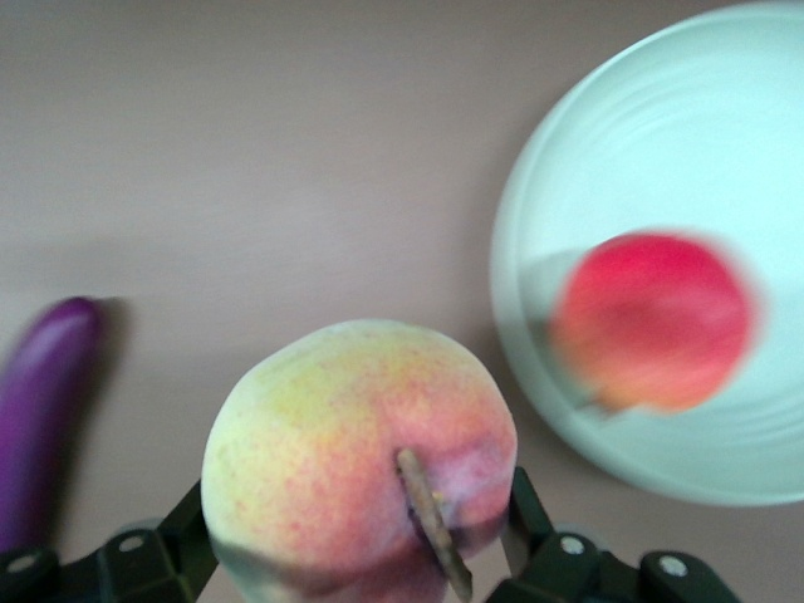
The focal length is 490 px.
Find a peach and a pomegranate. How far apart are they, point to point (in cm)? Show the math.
Peach: at (364, 452), depth ≈ 10.2 cm
Pomegranate: at (653, 320), depth ≈ 18.9 cm
Gap across the image ≈ 10.8 cm
Depth gap = 18.9 - 10.2 = 8.7 cm
Straight-line distance = √(gap across the image² + depth gap²) = √(10.8² + 8.7²) = 13.9 cm
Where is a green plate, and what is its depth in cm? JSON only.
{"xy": [704, 140], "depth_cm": 24.3}
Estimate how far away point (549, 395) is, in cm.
24.5
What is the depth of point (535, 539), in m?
0.114
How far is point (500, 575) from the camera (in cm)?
27.0
